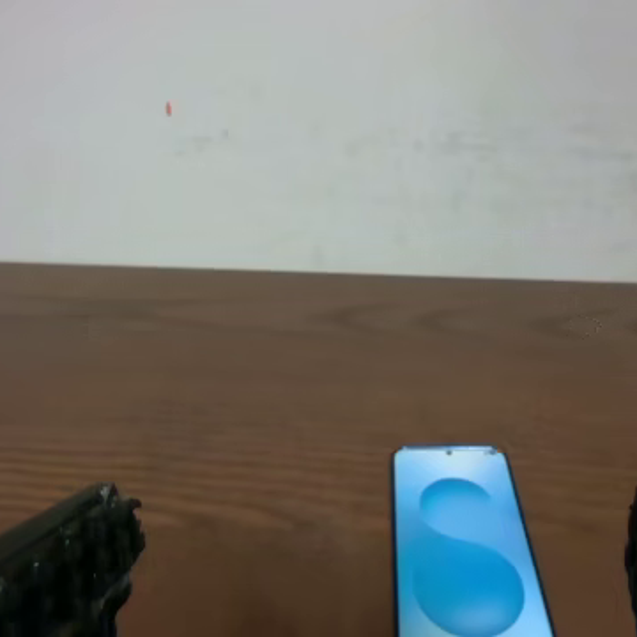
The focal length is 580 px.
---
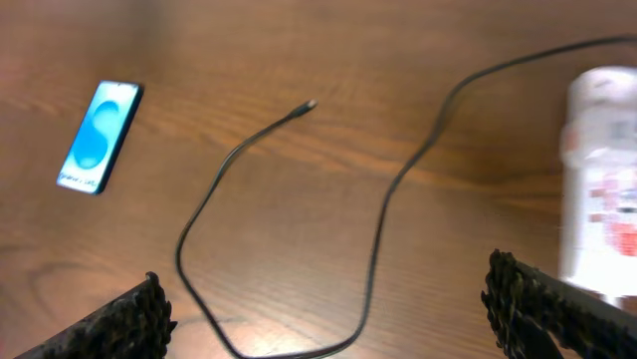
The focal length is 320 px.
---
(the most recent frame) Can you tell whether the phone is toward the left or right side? left
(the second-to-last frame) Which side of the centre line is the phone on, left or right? right
